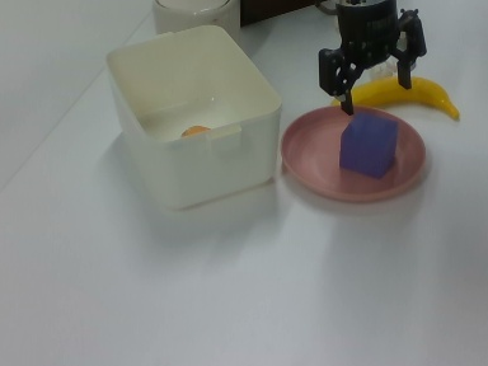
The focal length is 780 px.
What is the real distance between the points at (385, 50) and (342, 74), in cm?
6.5
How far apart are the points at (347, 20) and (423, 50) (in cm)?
13.9
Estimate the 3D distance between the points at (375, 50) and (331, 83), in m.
0.072
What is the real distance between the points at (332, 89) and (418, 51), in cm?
13.3
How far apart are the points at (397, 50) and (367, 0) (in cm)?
11.4
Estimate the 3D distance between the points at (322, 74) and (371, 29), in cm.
9.3
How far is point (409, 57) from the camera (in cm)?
102.9
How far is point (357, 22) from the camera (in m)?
0.952
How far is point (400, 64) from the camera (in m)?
1.049
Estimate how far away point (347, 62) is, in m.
1.024
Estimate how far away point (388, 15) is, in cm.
95.0
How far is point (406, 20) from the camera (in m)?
1.012
